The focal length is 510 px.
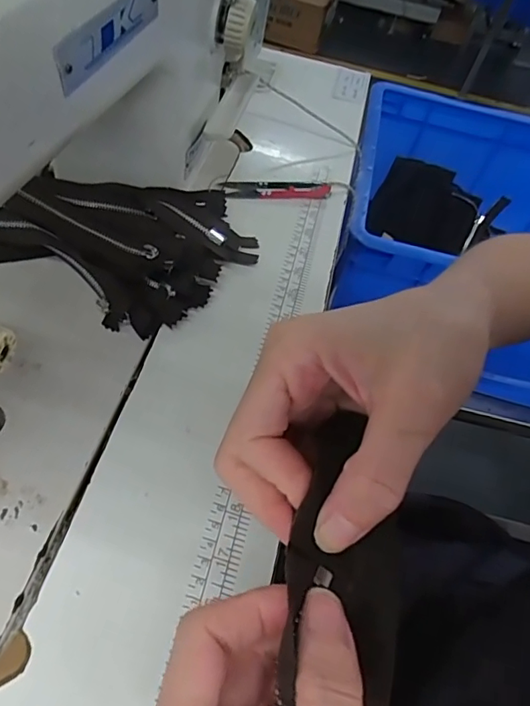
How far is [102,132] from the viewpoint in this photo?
36.8 cm

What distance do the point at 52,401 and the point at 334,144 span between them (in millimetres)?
391

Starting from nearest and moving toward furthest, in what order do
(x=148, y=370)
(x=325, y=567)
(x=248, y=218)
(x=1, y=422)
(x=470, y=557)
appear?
(x=325, y=567) → (x=1, y=422) → (x=148, y=370) → (x=248, y=218) → (x=470, y=557)

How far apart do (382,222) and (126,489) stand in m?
0.588

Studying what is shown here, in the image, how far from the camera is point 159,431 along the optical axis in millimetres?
319

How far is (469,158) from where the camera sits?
0.775 meters

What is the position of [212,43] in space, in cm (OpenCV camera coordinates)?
(-4.2, -24.8, 38.7)

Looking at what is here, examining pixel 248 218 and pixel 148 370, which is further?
pixel 248 218

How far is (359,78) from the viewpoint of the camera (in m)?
0.626

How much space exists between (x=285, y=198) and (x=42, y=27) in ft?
0.961

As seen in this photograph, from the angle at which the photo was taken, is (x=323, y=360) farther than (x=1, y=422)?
No

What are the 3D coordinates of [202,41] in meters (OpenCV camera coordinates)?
(-0.050, -0.250, 0.388)

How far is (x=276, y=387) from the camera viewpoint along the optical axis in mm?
179

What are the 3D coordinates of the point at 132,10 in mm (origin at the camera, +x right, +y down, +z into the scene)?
(-68, -175, 244)

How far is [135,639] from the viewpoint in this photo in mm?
257

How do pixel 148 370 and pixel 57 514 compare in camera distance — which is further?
pixel 148 370

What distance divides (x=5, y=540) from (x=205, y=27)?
38.0 centimetres

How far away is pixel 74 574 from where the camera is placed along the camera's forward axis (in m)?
0.268

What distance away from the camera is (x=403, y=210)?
2.466 ft

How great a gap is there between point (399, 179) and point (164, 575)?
0.647m

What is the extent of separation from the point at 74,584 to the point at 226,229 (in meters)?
0.268

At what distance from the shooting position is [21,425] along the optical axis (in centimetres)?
30.4

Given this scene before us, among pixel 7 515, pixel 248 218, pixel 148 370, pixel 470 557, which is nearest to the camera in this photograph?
pixel 7 515
